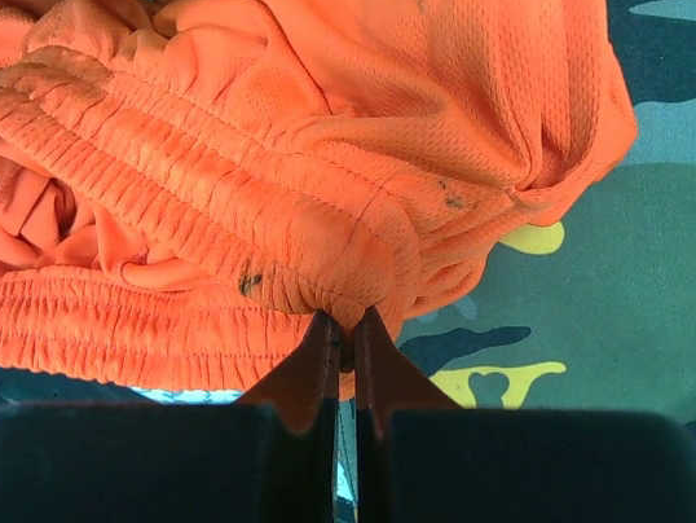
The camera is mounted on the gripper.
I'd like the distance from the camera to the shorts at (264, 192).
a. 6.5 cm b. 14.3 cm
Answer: b.
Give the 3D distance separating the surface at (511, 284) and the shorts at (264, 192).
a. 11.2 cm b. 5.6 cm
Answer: a.
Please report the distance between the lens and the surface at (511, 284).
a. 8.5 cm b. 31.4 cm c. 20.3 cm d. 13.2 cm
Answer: c.
